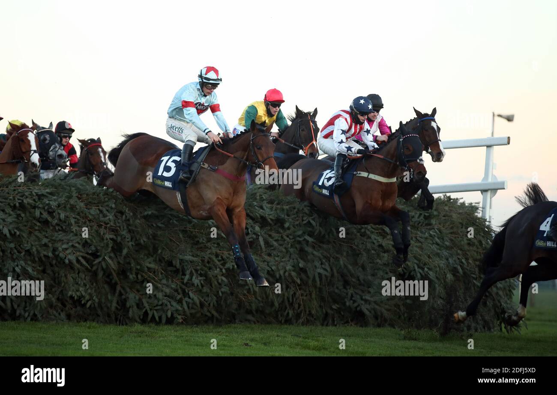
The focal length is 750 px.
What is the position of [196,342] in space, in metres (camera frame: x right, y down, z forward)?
(-0.90, 1.59, 8.27)

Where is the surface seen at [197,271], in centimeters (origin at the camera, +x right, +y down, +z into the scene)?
(-107, 97, 991)

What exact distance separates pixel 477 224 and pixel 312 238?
3834mm

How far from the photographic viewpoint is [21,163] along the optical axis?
12.9 m

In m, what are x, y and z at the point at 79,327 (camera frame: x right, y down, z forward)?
(-2.32, 1.51, 8.77)

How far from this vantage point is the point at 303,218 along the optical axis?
11.3m

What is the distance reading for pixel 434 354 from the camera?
8359 millimetres

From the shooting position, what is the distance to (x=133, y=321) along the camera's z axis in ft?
31.1

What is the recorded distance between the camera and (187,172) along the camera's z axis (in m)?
9.95

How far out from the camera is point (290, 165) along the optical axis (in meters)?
13.1

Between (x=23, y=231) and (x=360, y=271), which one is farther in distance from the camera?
(x=360, y=271)

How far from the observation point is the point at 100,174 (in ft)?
36.5

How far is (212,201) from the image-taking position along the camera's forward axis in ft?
31.9

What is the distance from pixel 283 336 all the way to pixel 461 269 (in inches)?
172

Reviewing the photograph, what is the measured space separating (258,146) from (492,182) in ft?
18.3

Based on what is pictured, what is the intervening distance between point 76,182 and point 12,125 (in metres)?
3.97

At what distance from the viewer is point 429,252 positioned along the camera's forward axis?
11852 millimetres

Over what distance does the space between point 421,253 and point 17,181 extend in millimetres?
6022

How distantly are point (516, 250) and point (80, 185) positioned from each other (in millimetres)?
5772

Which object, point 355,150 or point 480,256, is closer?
point 355,150
